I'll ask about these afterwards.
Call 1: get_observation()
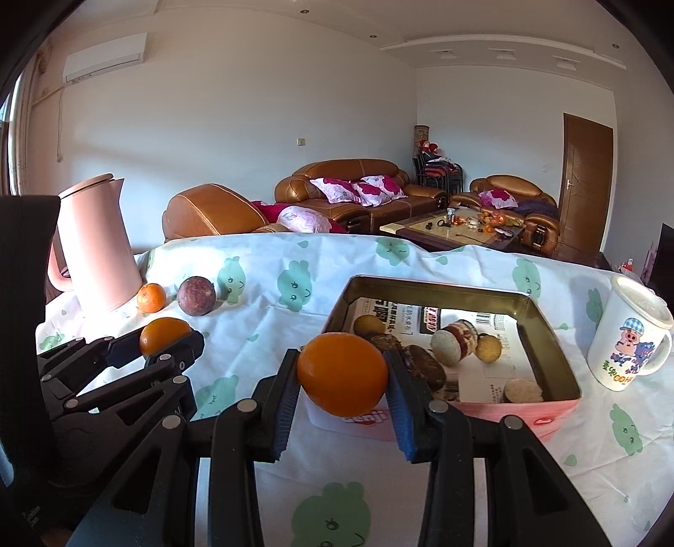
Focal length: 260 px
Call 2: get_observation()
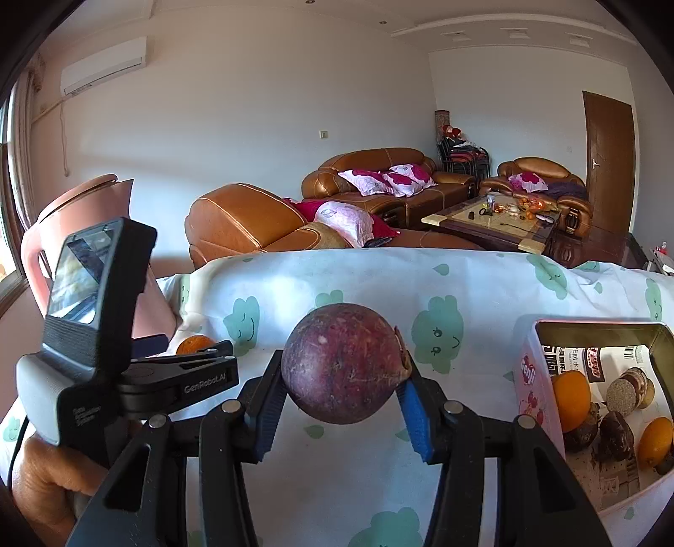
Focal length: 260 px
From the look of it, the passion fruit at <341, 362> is 0.09 m from the camera.
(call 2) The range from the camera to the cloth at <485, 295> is 0.19 m.
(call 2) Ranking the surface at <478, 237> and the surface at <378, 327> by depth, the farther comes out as the surface at <478, 237>.
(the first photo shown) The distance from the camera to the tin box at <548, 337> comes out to 0.17 m.
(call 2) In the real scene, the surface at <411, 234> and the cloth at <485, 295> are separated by 1.34 m, point to point.
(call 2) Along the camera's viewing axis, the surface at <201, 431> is 0.06 m out.
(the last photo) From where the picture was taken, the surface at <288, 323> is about 0.23 m away.
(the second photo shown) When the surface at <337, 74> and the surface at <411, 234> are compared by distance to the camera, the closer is the surface at <411, 234>.
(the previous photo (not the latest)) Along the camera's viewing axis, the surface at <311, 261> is 0.31 m out.
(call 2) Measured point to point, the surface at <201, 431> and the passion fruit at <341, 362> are 0.05 m apart.
